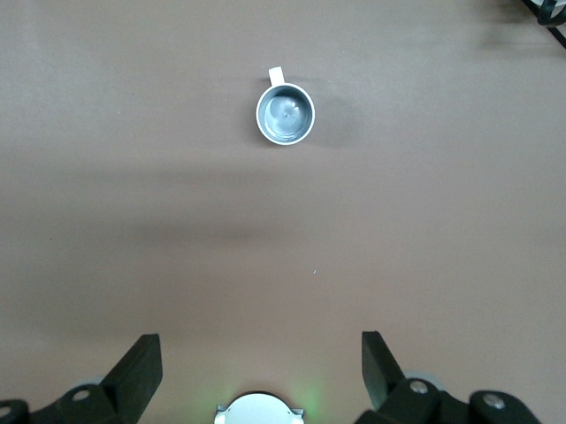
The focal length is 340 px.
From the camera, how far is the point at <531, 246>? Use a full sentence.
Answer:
The photo places the point at <531, 246> at a depth of 24.1 inches.
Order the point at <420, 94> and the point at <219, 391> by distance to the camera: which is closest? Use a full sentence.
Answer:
Of the point at <420, 94> and the point at <219, 391>, the lower depth value goes to the point at <420, 94>.
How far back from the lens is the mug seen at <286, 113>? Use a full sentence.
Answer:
The photo places the mug seen at <286, 113> at a depth of 22.0 inches.
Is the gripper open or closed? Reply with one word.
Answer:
Open
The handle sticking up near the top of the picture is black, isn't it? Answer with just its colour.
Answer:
White
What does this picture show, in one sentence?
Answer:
A pale mug stands on a plain greyish-beige surface, seen from above, with two black gripper fingers at the bottom and part of a black object in the top right corner.
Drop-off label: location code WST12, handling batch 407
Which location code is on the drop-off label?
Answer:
WST12
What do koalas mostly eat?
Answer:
Eucalyptus leaves
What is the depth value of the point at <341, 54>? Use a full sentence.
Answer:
The camera is separated from the point at <341, 54> by 21.2 inches.
